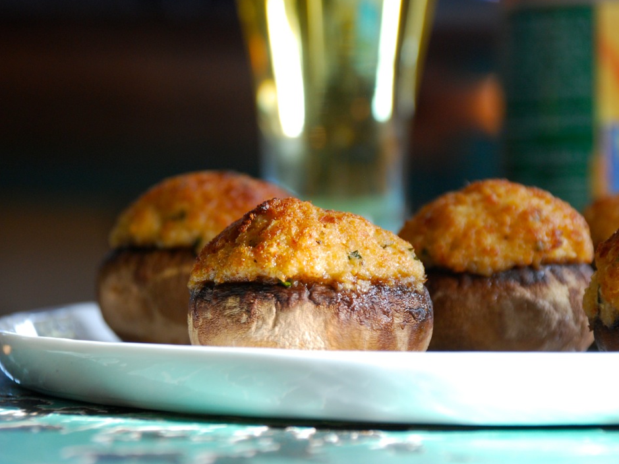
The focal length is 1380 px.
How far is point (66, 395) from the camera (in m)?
0.276
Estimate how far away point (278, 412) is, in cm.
25.4
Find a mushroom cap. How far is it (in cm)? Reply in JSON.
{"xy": [312, 318], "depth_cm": 28.1}
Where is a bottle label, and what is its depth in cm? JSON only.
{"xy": [600, 94], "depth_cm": 49.9}
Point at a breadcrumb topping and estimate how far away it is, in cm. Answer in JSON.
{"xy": [306, 250], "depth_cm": 28.4}
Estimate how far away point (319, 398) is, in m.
0.251
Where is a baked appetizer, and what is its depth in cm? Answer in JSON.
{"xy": [309, 283], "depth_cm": 28.4}
